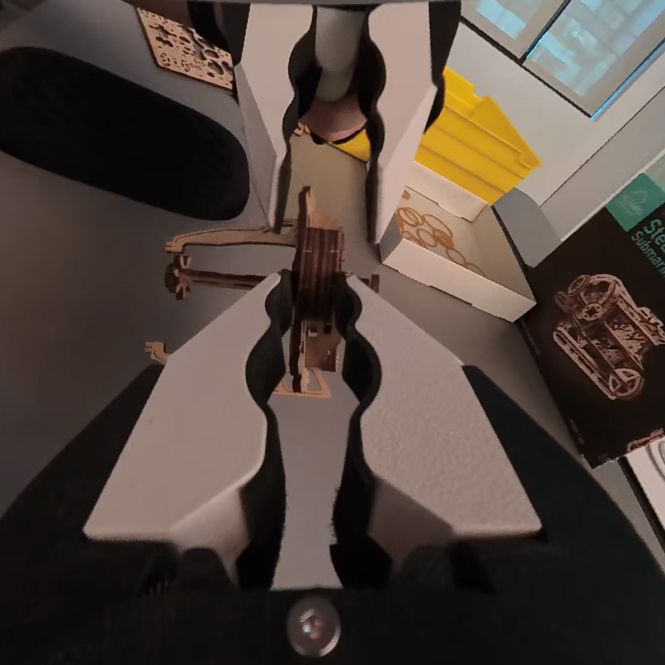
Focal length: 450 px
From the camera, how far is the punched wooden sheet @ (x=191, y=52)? ~0.467 m
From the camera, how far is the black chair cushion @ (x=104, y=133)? ~0.290 m
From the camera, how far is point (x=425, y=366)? ~0.095 m
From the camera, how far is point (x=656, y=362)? ~0.351 m
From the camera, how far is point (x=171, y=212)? ~0.306 m
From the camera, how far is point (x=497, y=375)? ~0.400 m
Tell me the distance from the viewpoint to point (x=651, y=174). ~3.027 m
